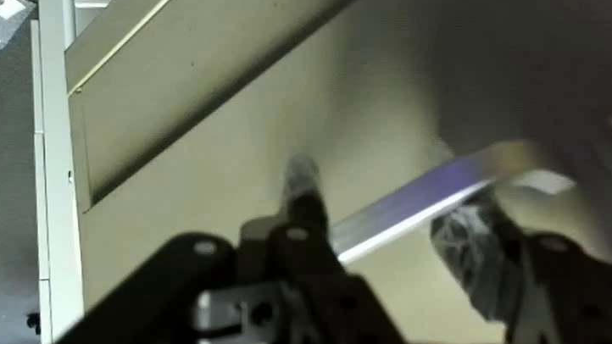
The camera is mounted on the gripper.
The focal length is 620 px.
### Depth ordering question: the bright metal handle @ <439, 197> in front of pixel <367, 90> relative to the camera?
Yes

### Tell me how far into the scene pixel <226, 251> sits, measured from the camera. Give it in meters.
Approximately 0.118 m

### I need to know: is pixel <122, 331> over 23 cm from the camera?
No

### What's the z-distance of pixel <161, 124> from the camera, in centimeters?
Approximately 30.9 cm

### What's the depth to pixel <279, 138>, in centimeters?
Approximately 25.9 cm

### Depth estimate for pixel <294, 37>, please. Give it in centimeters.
Approximately 26.6 cm

